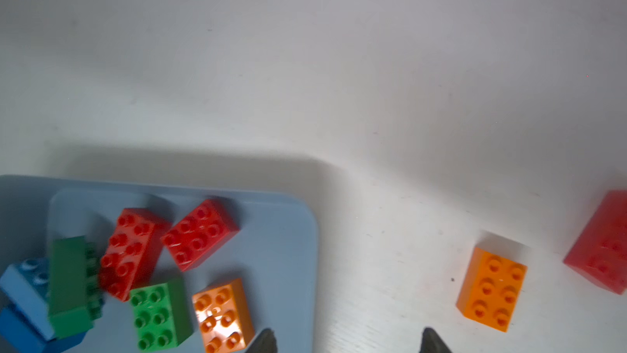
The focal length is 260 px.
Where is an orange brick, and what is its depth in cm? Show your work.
Location: (492, 289)
Opposite edges: (480, 323), (501, 257)
Span in the image = √((501 - 480)² + (323 - 257)²) = 69 px
Actual span ≈ 4.7 cm
Depth = focal length · actual span / span in the image = 260 · 4.7 / 69 = 17.7 cm
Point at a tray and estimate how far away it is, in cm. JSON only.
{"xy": [280, 244], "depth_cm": 22.1}
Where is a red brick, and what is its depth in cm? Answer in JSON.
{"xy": [619, 240], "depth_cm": 18.3}
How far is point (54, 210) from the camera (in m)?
0.234
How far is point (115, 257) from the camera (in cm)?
21.1
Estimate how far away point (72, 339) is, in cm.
22.2
